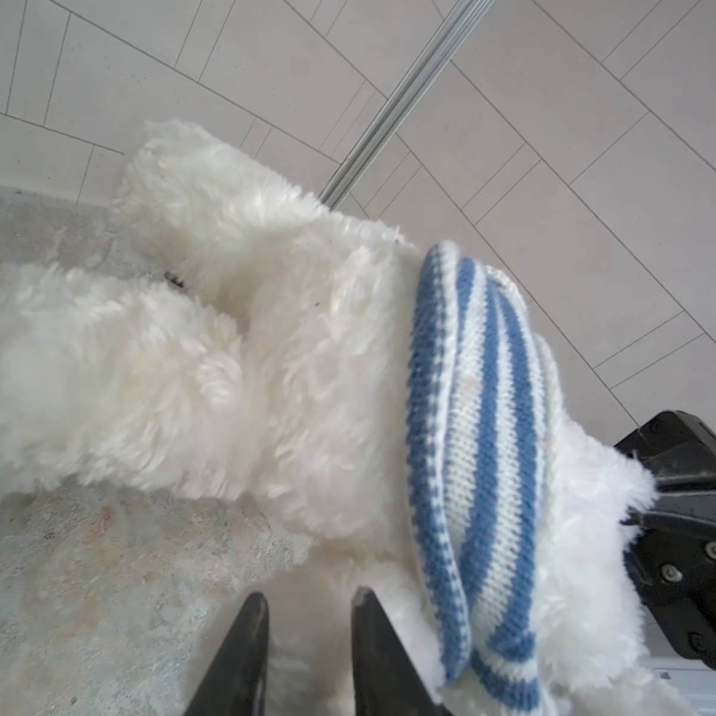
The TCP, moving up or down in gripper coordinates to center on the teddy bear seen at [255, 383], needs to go 4 cm up.
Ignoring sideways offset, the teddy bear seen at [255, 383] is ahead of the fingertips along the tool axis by 3 cm.
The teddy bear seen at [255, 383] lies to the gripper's left.
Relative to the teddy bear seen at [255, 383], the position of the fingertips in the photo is lower.
